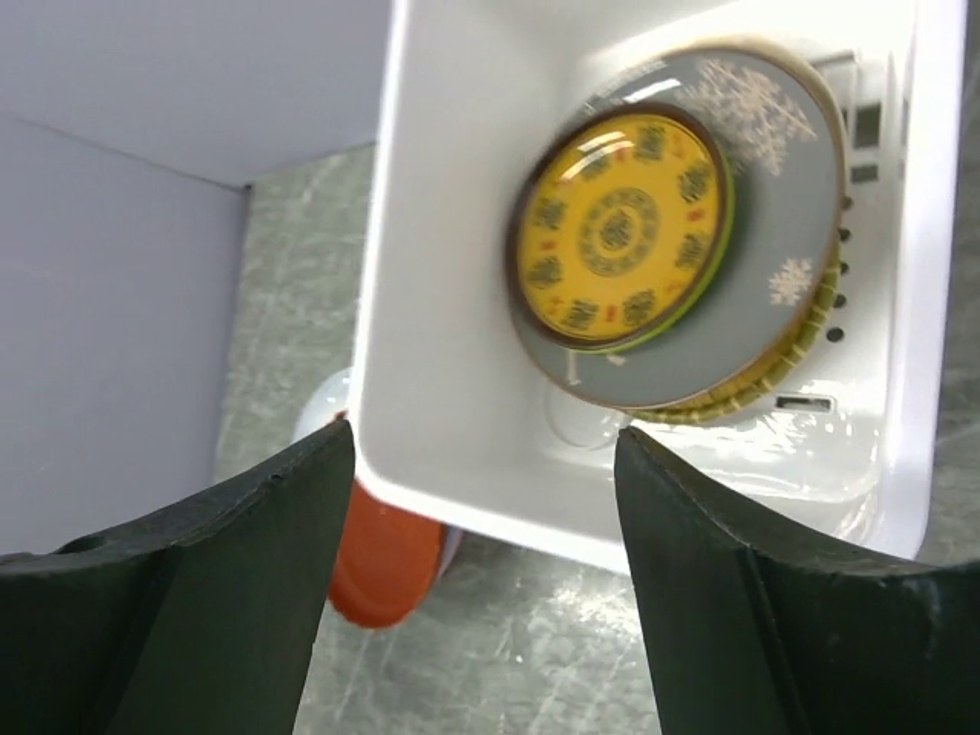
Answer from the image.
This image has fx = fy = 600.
With pixel x increasing to the right, is the grey snowflake plate @ [770, 111]'s x-coordinate minus the image centre's x positive or negative?
positive

To look directly at the grey snowflake plate @ [770, 111], should a person facing the camera head-on turn left or right?
left

